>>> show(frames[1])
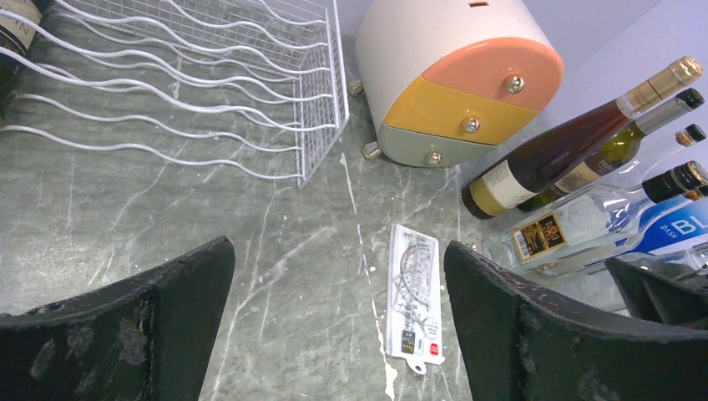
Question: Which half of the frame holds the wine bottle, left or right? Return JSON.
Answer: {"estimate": "right"}

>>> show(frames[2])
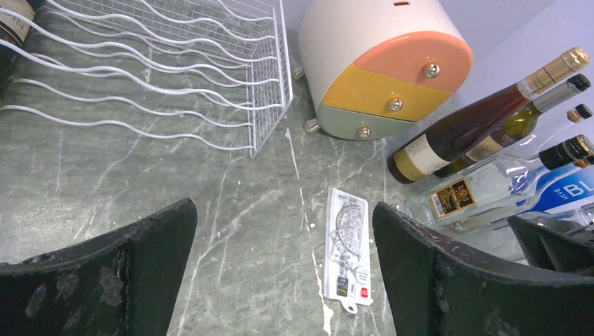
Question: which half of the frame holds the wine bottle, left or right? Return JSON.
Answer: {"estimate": "right"}

